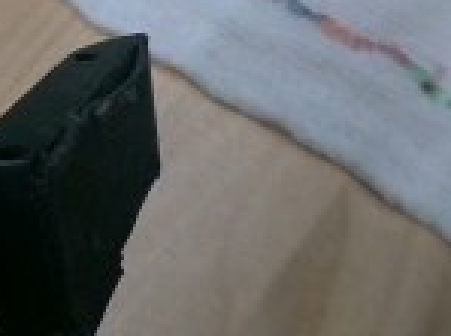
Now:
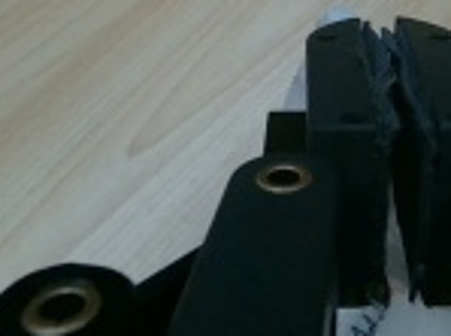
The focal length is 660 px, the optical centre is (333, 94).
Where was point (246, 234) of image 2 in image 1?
on the gripper
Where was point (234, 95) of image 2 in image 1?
out of view
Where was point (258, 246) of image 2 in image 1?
on the gripper
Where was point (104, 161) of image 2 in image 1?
out of view
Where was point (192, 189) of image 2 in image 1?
out of view
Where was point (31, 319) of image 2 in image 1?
on the gripper
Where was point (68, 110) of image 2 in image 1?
out of view
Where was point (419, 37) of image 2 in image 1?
on the gripper
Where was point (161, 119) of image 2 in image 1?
out of view
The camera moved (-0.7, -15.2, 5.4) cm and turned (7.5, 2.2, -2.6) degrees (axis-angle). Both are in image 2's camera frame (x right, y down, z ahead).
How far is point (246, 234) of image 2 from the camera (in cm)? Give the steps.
In image 1: it moves with the camera, so can't triangulate
Depth ≈ 6.6 cm
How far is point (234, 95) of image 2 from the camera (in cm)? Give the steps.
In image 1: out of view, so can't triangulate
Depth ≈ 20.2 cm
